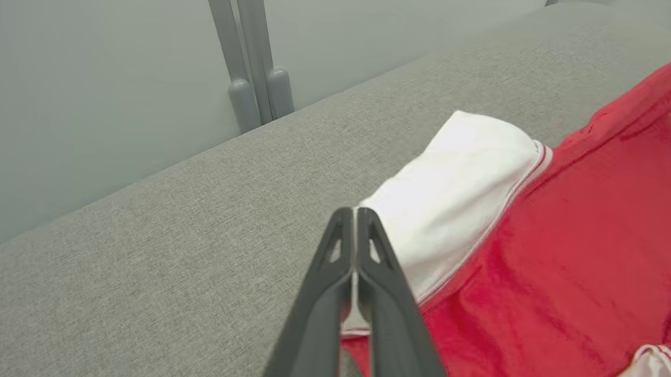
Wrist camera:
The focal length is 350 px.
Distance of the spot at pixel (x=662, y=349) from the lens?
About 190 millimetres.
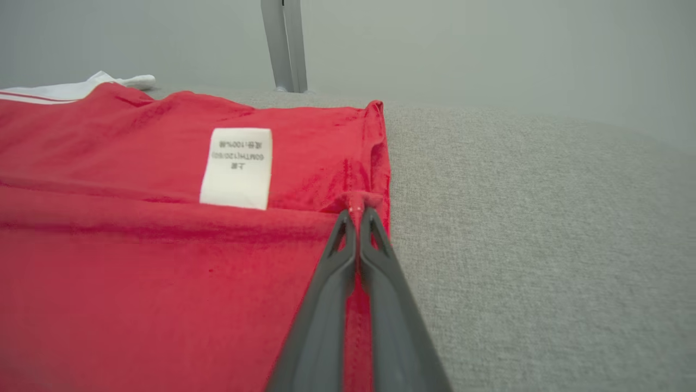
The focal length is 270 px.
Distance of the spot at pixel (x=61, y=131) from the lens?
About 198 millimetres.
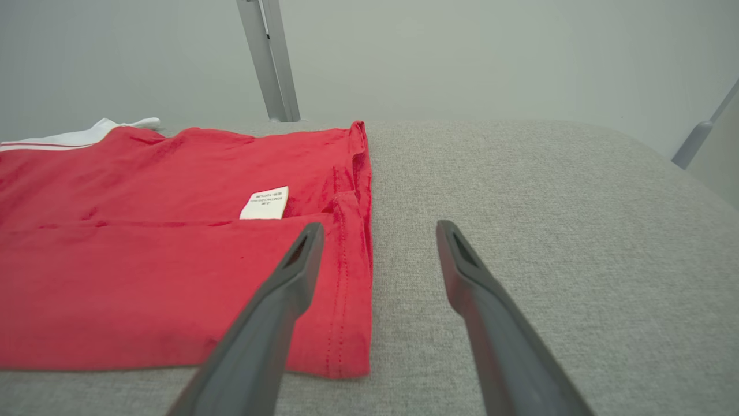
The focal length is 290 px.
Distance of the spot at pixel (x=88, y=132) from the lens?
About 351 millimetres.
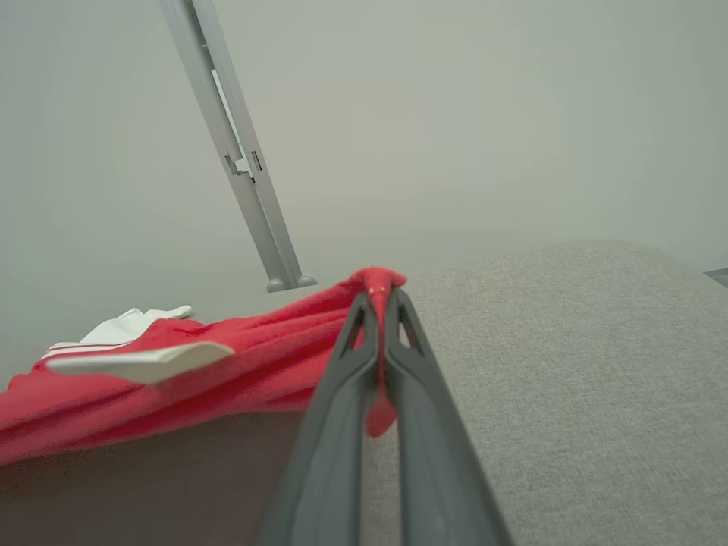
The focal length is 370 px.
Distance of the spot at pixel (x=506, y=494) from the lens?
About 205 millimetres.
